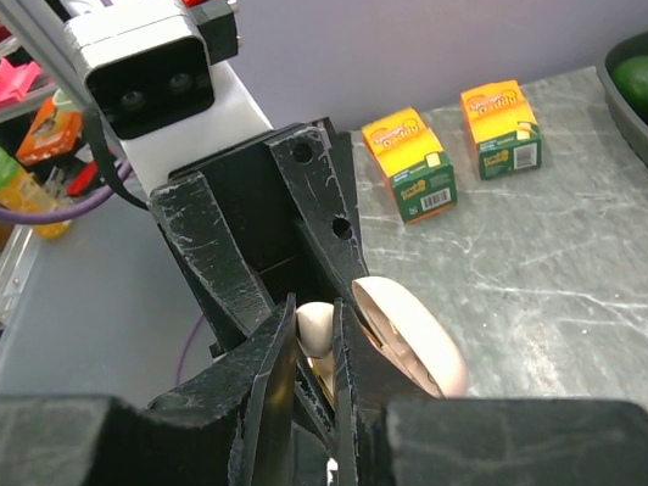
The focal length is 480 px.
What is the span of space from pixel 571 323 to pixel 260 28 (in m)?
0.520

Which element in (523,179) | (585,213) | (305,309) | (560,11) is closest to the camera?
(305,309)

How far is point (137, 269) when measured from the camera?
2.283 feet

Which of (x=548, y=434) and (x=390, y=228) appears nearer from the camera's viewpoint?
(x=548, y=434)

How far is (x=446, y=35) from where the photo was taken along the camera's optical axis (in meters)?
0.649

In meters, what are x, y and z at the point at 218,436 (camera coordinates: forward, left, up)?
(0.052, 0.012, -0.021)

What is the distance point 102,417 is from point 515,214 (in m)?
0.561

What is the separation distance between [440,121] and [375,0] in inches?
7.10

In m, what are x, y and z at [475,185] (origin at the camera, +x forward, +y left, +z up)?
(0.586, -0.186, 0.070)

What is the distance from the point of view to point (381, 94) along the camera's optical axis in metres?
0.718

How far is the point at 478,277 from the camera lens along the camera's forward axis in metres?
0.510

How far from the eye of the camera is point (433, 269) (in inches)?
21.01

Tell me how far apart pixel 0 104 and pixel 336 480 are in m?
1.204

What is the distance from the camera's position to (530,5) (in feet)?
2.031

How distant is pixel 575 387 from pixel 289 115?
540 mm

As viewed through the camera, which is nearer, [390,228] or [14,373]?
[390,228]

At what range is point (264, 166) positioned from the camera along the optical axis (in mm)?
193

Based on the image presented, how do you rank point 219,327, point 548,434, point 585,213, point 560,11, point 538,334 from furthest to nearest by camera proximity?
point 560,11 → point 585,213 → point 538,334 → point 219,327 → point 548,434

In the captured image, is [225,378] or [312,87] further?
[312,87]

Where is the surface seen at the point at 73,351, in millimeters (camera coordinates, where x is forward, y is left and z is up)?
(639, 335, -145)

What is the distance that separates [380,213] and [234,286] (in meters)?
0.450

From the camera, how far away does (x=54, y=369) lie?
630 mm

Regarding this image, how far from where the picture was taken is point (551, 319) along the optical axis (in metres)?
0.456
